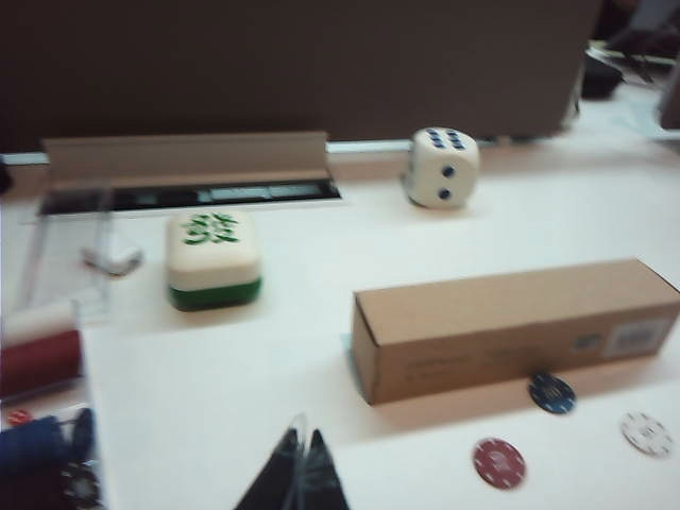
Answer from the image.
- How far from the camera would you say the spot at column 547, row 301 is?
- 41.0 cm.
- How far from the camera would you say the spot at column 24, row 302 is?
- 46.2 cm.
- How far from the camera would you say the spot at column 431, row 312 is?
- 38.9 cm.
